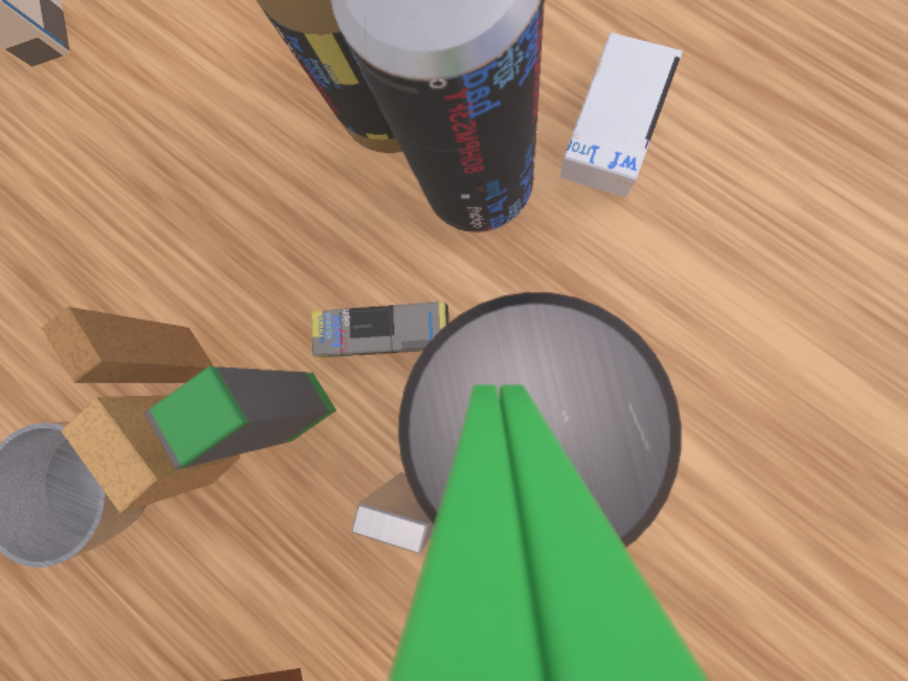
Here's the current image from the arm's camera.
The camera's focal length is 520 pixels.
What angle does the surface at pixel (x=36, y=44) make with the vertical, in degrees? 0°
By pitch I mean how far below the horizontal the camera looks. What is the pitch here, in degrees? 81°
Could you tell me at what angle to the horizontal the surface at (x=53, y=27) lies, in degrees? 90°
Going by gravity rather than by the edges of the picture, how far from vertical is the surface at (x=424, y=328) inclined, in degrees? 90°
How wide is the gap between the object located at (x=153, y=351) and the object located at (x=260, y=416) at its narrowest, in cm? 3.5 cm
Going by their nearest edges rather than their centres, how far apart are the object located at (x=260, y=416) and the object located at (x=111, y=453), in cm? 2.6 cm
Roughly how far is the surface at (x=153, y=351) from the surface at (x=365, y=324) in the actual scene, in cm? 9.2 cm
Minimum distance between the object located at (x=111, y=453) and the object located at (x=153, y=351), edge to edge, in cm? 0.6 cm
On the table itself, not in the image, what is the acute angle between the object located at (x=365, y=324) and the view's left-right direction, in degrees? 3°
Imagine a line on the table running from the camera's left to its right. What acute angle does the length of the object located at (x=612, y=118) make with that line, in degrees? 69°
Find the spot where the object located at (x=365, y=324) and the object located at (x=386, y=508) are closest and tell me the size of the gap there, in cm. 5.7 cm
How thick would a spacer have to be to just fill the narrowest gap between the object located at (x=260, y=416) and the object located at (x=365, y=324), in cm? 0.9 cm
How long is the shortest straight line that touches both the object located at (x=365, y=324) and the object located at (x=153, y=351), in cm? 5.7 cm
